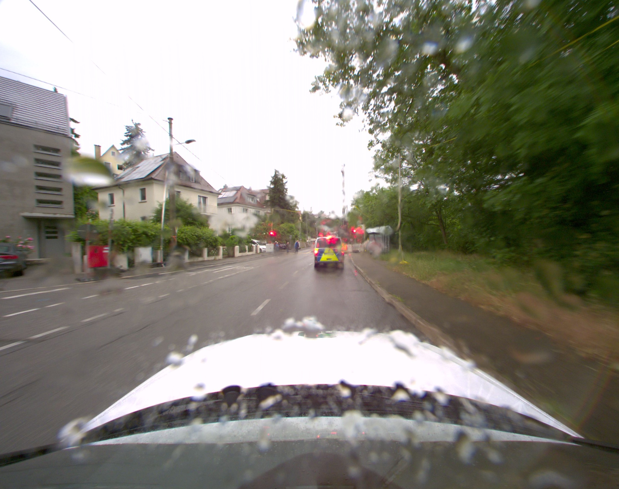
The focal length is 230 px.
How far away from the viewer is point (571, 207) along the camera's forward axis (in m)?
4.22

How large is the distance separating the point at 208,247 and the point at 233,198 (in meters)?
25.3

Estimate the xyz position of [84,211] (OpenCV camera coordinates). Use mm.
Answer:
(-18422, -2516, 18593)

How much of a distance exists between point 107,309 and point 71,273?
7999mm

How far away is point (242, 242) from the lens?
26.8m

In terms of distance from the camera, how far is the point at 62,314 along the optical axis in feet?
15.5

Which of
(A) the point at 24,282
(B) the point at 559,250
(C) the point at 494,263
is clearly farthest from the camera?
(A) the point at 24,282

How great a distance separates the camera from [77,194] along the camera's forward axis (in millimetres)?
17427

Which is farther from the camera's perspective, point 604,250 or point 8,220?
point 8,220

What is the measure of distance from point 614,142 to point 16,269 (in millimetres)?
16937

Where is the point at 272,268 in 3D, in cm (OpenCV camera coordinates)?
(-247, 147, 1378)

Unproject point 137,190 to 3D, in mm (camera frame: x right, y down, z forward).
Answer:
(-18869, -5527, 24827)

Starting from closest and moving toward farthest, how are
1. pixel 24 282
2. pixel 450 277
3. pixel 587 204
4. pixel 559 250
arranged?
1. pixel 587 204
2. pixel 559 250
3. pixel 450 277
4. pixel 24 282

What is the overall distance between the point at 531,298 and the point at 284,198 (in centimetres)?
5046

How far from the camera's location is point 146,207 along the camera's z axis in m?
24.4

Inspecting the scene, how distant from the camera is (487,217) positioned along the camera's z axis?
691cm

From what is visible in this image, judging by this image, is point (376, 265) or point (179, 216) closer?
point (376, 265)

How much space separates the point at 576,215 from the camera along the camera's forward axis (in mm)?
4431

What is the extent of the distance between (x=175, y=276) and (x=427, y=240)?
20.2 meters

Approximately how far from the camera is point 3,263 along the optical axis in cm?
902

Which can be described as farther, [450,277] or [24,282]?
[24,282]

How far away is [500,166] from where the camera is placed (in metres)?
5.10

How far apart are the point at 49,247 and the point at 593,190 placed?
24091mm
